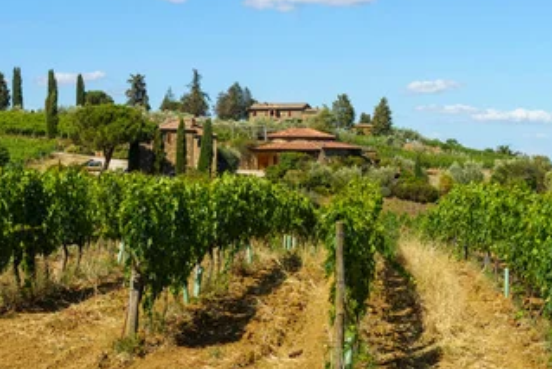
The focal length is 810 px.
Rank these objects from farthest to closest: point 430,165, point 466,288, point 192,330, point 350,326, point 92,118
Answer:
point 430,165 > point 92,118 > point 466,288 > point 192,330 > point 350,326

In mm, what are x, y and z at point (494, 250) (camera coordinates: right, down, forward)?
(4527, 1366, 16765)

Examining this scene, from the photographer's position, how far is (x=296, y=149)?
61.9 meters

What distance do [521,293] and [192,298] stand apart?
6285 mm

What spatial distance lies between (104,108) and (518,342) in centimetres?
4977

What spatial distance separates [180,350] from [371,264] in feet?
8.66

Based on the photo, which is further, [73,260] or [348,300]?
[73,260]

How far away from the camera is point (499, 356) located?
10254 millimetres

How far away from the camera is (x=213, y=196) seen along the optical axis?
14187 mm

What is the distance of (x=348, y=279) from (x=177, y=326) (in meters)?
2.84

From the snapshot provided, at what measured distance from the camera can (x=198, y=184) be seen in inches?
600

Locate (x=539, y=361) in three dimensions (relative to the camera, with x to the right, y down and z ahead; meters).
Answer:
(3.31, 2.22, 10.16)

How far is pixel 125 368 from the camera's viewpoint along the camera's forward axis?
944 centimetres

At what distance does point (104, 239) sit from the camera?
15.6m

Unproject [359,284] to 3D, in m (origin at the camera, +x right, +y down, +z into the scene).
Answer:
(0.99, 1.20, 9.66)

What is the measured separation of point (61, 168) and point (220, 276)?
428cm

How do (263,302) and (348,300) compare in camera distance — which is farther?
(263,302)

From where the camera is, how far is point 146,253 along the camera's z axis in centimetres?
1034

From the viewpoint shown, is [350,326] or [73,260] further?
[73,260]

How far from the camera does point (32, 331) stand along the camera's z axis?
10.7m

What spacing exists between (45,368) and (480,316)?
6795 mm

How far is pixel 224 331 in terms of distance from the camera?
437 inches

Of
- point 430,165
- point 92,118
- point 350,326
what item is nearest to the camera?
point 350,326
